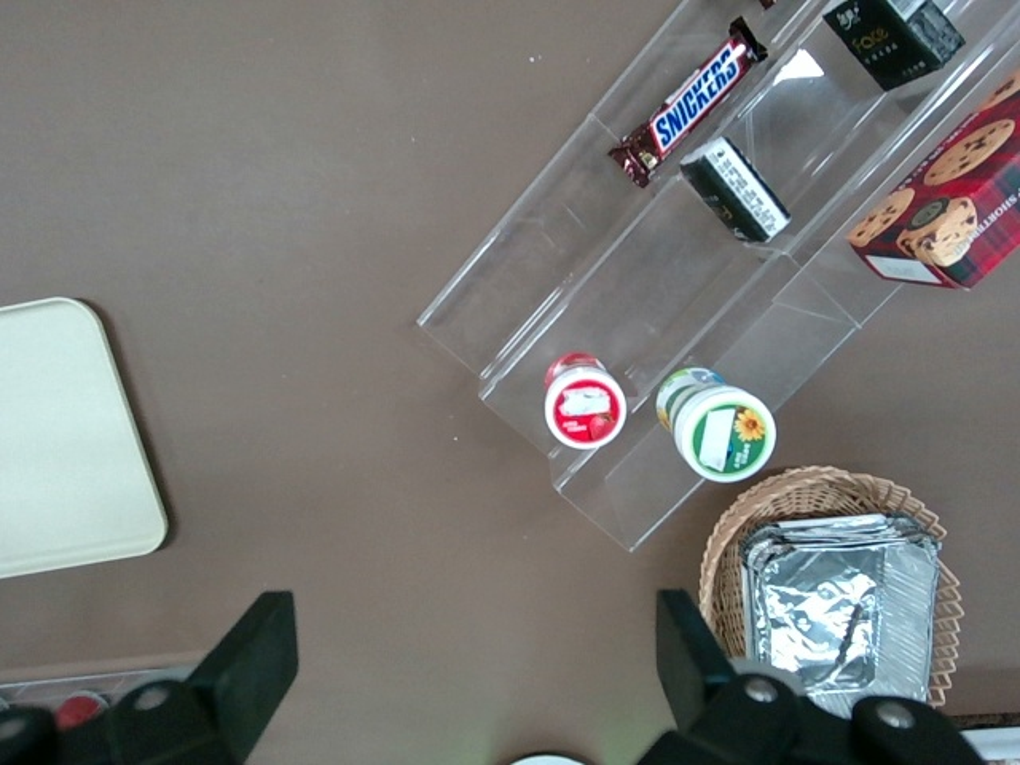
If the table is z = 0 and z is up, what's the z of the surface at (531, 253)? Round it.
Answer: 0 inches.
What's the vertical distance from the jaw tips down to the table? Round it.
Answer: 17 inches.
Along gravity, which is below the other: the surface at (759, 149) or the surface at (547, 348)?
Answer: The surface at (759, 149).
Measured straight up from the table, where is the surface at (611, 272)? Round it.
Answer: 3 inches.
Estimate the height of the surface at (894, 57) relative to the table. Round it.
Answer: 5 inches.
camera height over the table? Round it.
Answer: 23 inches.
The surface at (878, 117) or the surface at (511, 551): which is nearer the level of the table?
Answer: The surface at (511, 551).
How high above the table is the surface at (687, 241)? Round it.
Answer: 3 inches.
